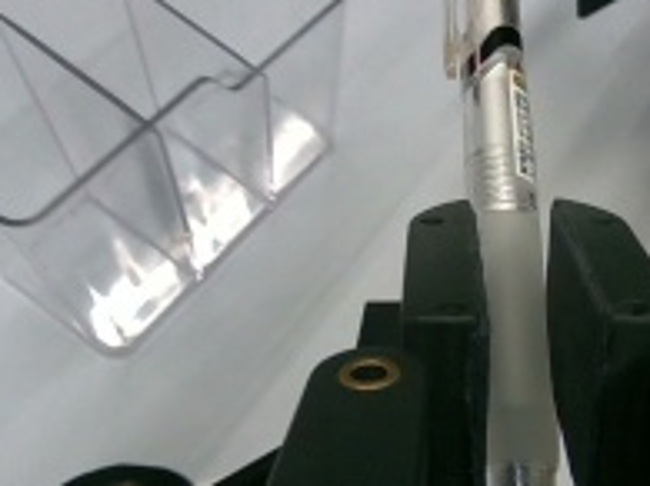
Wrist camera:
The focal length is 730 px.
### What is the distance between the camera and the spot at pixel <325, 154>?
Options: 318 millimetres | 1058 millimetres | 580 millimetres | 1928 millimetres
318 millimetres

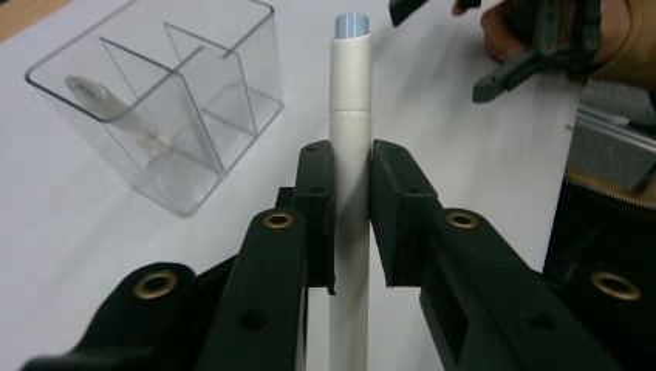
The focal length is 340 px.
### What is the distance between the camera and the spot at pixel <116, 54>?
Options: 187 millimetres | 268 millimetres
187 millimetres

